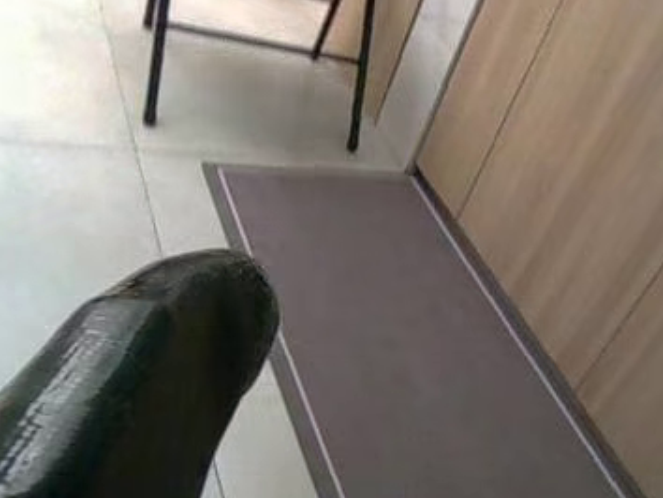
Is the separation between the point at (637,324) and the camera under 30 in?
No.

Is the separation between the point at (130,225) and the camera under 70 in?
Yes.

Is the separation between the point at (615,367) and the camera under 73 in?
Yes.

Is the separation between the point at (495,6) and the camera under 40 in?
No.

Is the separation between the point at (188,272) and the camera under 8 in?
Yes.

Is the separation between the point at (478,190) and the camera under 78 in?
Yes.

